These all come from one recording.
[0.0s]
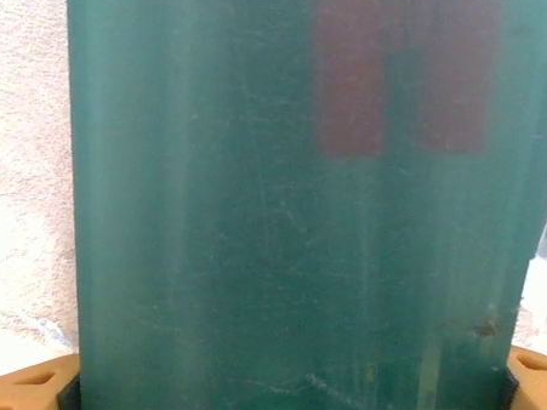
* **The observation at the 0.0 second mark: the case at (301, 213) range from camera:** 6.6 cm
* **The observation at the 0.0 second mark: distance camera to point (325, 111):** 6.2 cm
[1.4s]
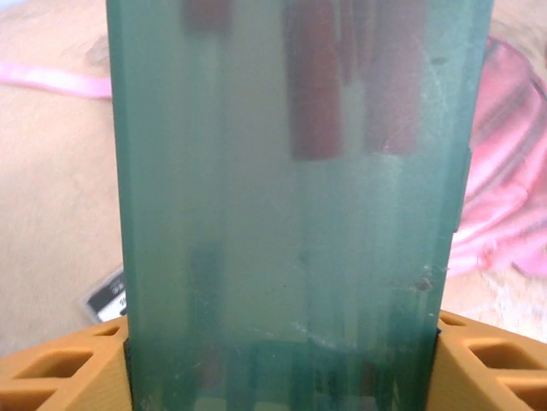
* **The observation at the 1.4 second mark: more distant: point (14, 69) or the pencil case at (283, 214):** point (14, 69)
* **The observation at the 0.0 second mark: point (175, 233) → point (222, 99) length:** 2.0 cm
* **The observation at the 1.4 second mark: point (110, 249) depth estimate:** 28.1 cm
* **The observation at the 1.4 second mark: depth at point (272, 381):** 6.7 cm
